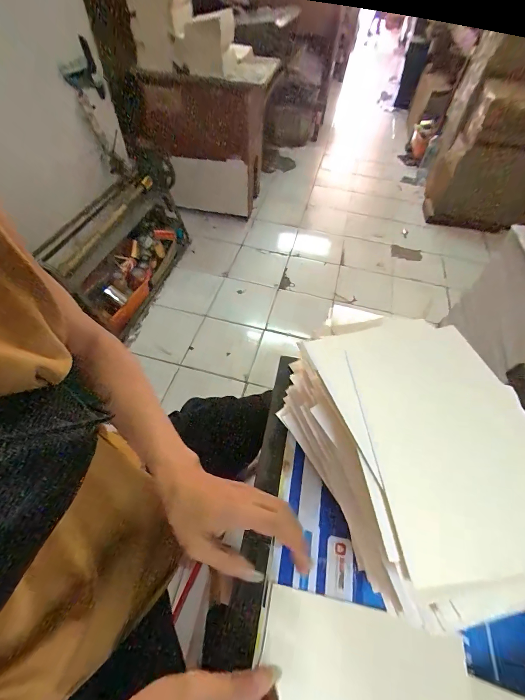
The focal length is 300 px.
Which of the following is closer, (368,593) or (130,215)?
(368,593)

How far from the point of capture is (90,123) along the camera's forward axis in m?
1.300

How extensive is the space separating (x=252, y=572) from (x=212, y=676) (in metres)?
0.072

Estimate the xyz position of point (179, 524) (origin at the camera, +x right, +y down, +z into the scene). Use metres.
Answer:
(-0.079, 0.166, 0.290)

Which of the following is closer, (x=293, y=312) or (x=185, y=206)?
(x=293, y=312)

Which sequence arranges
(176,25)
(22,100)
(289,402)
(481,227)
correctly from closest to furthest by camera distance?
(289,402)
(176,25)
(22,100)
(481,227)

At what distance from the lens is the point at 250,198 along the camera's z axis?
1.736 metres

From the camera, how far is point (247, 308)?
1.697 m

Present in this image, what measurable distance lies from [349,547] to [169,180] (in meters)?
1.868

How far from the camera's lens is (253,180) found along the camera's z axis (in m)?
1.571

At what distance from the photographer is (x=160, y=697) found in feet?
0.716

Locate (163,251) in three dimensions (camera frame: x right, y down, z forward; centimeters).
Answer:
(-51.4, -51.4, 158.6)

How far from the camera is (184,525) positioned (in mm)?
289

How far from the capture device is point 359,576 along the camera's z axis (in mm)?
316

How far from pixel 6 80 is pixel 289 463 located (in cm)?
183.8

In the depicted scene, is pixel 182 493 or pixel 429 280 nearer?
pixel 182 493

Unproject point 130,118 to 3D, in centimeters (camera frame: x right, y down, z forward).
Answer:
(-68.4, -120.1, 158.0)

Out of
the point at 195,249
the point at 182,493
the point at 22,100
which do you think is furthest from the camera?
the point at 195,249

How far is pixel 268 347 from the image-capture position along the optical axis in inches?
59.78

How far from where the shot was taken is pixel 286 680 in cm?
27.1

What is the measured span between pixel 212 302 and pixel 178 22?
1.100 metres

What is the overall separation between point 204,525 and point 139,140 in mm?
1962

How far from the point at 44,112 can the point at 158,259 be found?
2.372 feet
